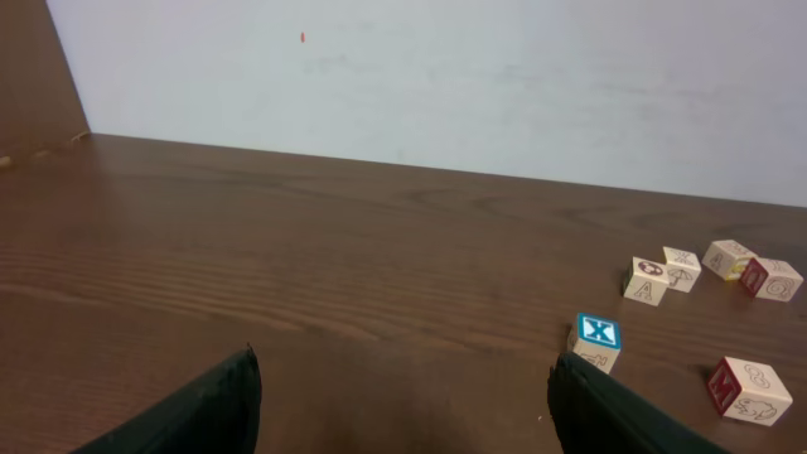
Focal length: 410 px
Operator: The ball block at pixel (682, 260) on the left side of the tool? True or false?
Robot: False.
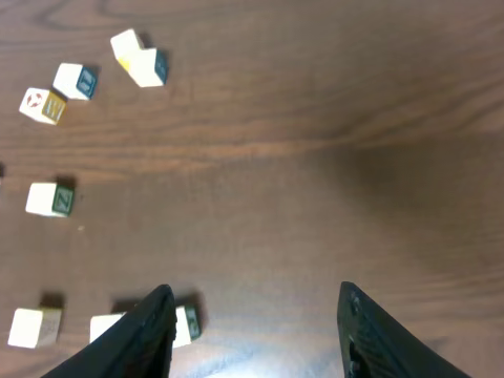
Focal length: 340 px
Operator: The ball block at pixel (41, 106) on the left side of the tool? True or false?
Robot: True.
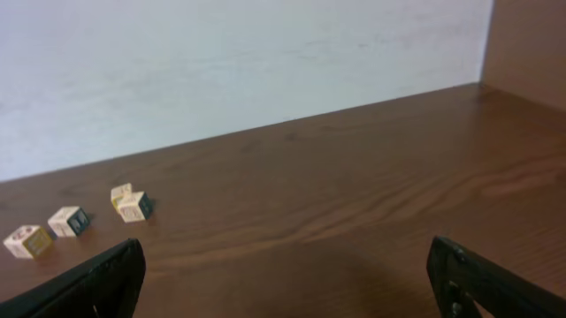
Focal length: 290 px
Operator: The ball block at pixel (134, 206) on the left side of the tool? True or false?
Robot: True.
